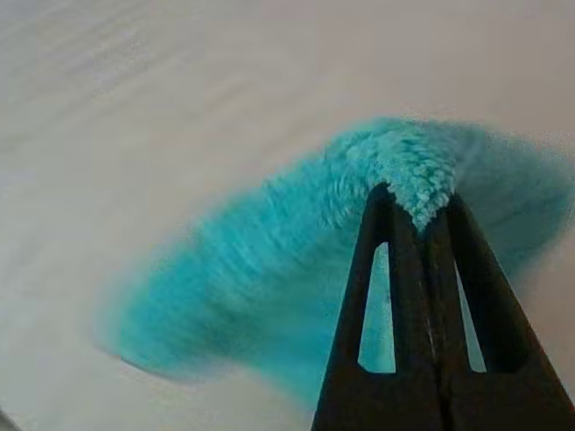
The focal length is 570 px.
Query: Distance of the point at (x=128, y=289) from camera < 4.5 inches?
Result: no
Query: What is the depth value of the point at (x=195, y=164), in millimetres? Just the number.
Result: 304
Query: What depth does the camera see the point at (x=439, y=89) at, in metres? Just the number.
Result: 0.322
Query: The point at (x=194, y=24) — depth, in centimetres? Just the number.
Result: 35.2
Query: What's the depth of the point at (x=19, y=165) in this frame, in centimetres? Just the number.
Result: 30.7
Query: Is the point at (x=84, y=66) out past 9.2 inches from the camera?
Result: yes
